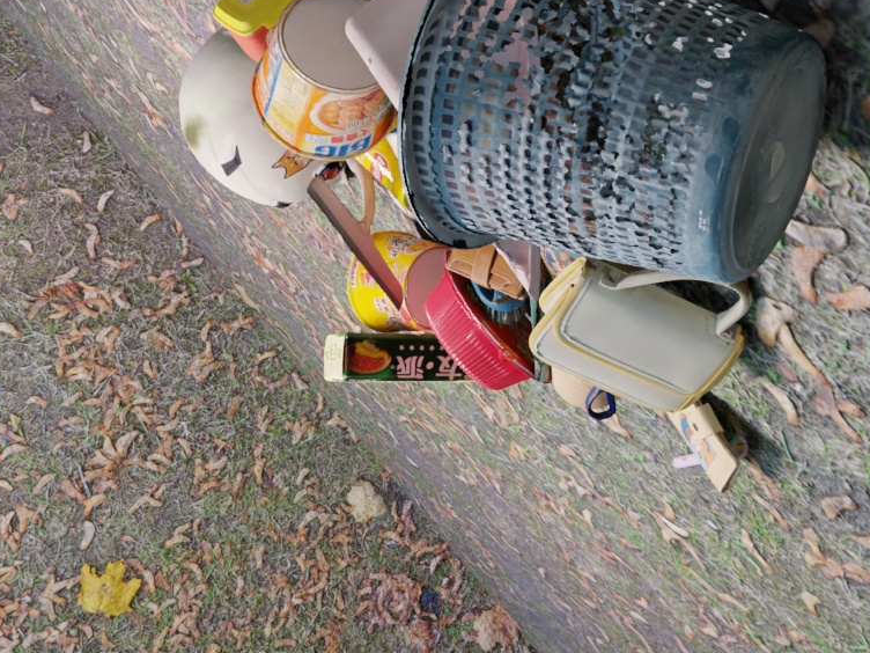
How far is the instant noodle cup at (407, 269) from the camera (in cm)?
135.5
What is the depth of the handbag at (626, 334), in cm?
90.5
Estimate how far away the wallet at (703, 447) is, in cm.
107.4
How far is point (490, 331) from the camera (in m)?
1.186
